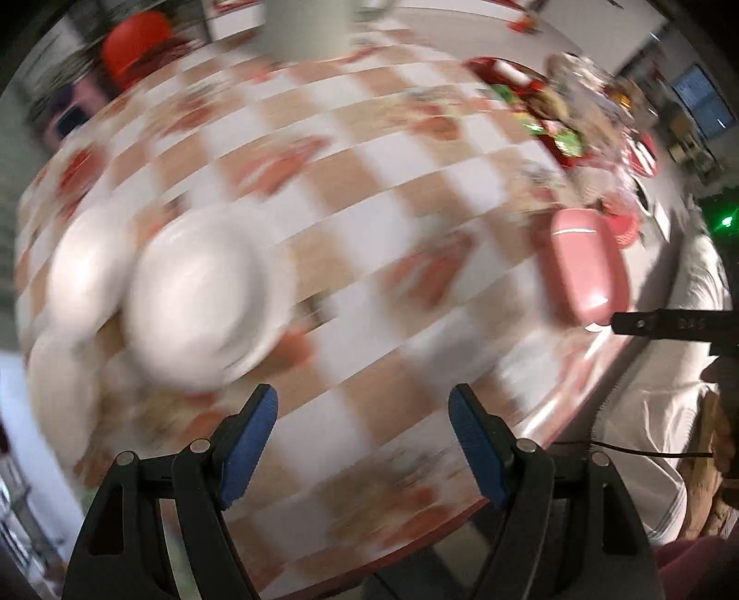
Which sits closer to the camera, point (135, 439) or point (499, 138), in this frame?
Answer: point (135, 439)
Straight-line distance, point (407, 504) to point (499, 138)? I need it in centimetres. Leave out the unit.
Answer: 40.9
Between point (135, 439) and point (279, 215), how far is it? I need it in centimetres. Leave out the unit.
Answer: 24.8
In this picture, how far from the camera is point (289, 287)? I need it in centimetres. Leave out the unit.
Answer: 21.6
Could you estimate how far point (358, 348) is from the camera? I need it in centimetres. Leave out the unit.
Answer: 21.8
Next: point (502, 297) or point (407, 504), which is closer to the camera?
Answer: point (407, 504)
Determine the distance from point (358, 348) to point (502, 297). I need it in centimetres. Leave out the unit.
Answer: 14.0
